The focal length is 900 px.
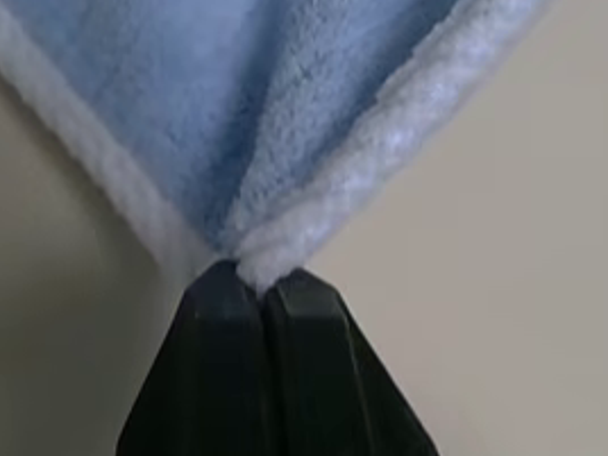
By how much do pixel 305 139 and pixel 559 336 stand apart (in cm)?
8.8

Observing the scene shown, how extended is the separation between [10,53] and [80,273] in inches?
2.15

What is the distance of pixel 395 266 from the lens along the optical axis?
196 mm

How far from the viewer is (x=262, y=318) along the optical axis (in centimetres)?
10.3

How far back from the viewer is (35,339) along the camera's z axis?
0.611 ft

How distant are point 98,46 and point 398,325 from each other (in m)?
0.09

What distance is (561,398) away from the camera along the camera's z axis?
7.94 inches

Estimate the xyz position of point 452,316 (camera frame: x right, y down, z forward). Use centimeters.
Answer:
(3.1, 1.9, 19.9)

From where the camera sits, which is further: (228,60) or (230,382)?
(228,60)

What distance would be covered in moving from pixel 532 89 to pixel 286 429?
138mm

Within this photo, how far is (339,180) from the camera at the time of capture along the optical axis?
5.03 inches

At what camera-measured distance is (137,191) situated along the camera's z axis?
15.0 cm

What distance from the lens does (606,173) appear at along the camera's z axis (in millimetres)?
208

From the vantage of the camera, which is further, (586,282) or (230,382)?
(586,282)

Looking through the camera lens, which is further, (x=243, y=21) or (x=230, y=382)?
(x=243, y=21)

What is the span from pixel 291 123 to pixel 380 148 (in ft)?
0.06

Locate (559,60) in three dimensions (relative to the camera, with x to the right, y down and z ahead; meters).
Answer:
(0.055, -0.037, 0.205)

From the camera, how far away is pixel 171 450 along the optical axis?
8.2 cm

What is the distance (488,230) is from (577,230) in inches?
0.78

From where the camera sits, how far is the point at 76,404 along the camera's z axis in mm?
185

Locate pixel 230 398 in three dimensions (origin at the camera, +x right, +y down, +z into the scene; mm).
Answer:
(-7, 17, 88)
